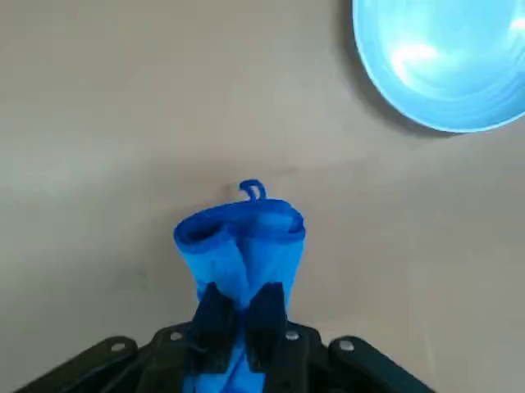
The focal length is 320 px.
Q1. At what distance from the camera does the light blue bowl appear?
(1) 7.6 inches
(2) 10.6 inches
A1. (2) 10.6 inches

